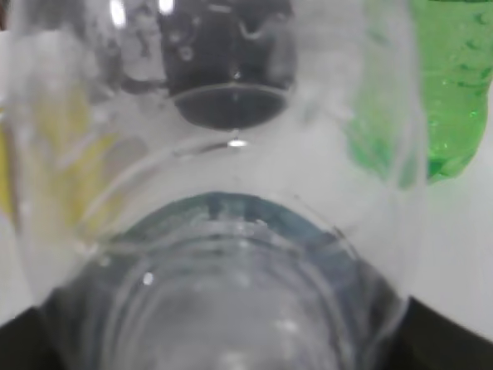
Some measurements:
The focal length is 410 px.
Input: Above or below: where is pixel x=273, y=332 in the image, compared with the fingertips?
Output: below
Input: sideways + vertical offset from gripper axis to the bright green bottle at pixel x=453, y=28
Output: 3.2 inches right / 2.5 inches up
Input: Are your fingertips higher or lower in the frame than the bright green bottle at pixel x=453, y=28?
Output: lower
